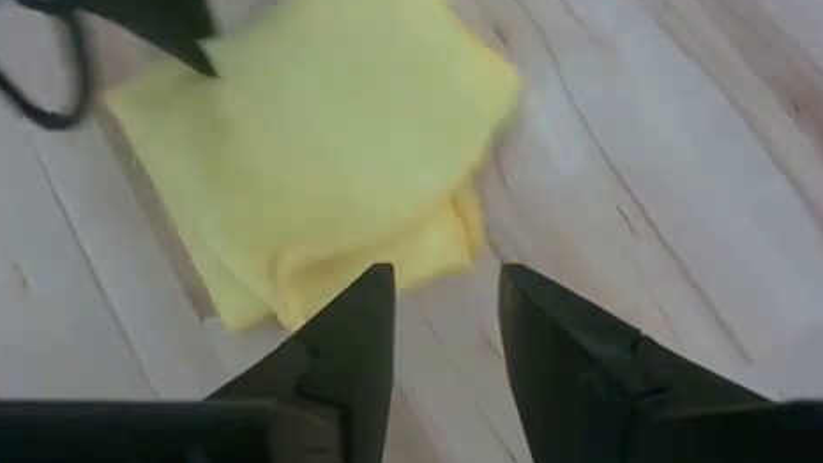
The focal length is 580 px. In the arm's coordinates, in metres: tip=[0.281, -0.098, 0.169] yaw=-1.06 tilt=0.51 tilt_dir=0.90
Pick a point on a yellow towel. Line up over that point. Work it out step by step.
Yellow towel: pixel (309, 154)
Spot straight below the gripper: (491, 263)
Offset right in the image ≈ -0.088 m
Offset up in the image ≈ 0.054 m
Image right, in the arm's axes = (cos(yaw), sin(yaw)) = (cos(-1.06), sin(-1.06)) = (0.489, -0.872)
Image up, in the arm's axes = (-sin(yaw), cos(yaw)) = (0.872, 0.489)
Move = offset right * image right + offset up * image up = -0.088 * (0.489, -0.872) + 0.054 * (0.872, 0.489) = (0.004, 0.103) m
Target = tip + move = (0.281, -0.098) + (0.004, 0.103) = (0.285, 0.005) m
Distance to move = sqrt(0.004^2 + 0.103^2) = 0.103 m
Lined up already (within 0.02 m)? 0.103 >= 0.02, so no
